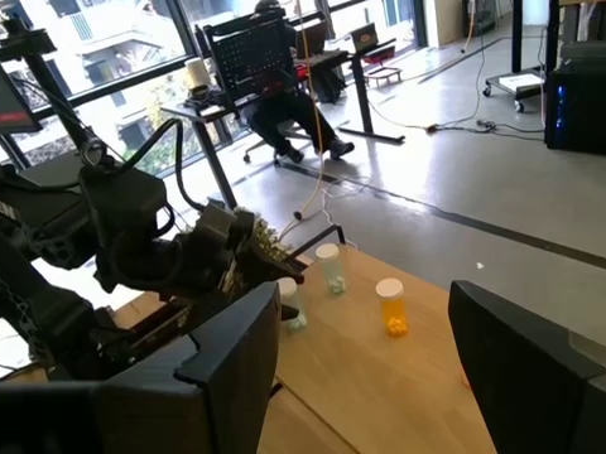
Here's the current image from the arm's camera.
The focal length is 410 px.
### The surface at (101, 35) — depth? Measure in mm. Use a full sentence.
The surface at (101, 35) has a depth from the camera of 3258 mm.

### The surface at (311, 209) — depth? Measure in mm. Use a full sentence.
The surface at (311, 209) has a depth from the camera of 2658 mm.

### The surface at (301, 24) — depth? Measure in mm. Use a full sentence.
The surface at (301, 24) has a depth from the camera of 2867 mm.

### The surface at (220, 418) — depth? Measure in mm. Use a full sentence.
The surface at (220, 418) has a depth from the camera of 65 mm.

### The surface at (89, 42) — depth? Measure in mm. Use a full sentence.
The surface at (89, 42) has a depth from the camera of 3237 mm.

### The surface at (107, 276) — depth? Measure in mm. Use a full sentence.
The surface at (107, 276) has a depth from the camera of 445 mm.

